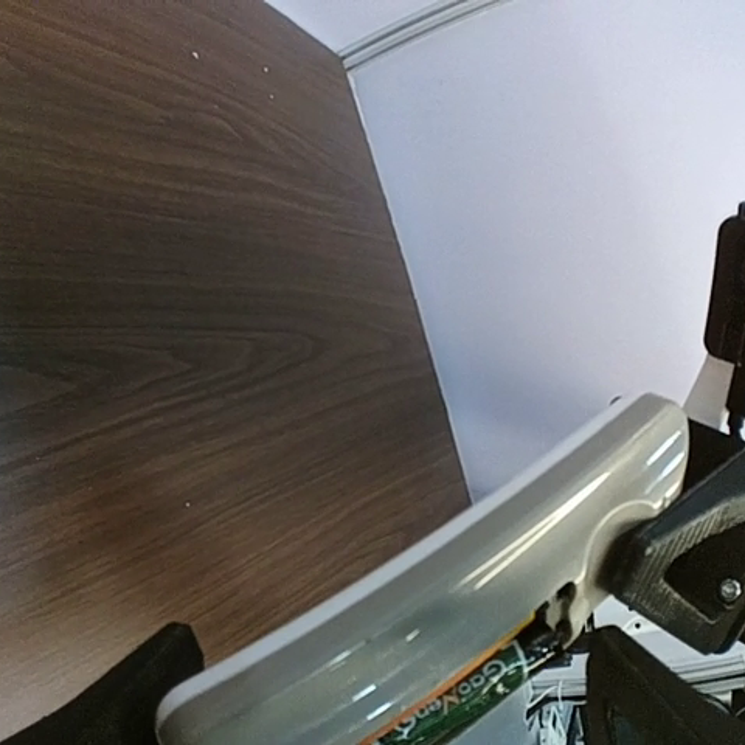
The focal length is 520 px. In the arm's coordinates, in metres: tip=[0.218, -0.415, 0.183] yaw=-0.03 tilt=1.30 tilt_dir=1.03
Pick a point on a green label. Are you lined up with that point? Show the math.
Green label: at (452, 713)
Spot straight below the gripper: (393, 658)
Gap right in the picture ≈ 0.000 m
Gap up in the picture ≈ -0.011 m
Picture right, in the arm's axes = (cos(yaw), sin(yaw)) = (cos(-0.03), sin(-0.03)) = (1.000, -0.030)
Picture up, in the arm's axes = (-sin(yaw), cos(yaw)) = (0.030, 1.000)
Move = gap right · picture right + gap up · picture up = 0.000 · (1.000, -0.030) + (-0.011) · (0.030, 1.000) = (0.000, -0.011) m
Goal = tip + move = (0.218, -0.415) + (0.000, -0.011) = (0.218, -0.426) m
Distance to move = √(0.000² + (-0.011)²) = 0.011 m
Lined up (within 0.02 m)? 0.011 < 0.02, so yes
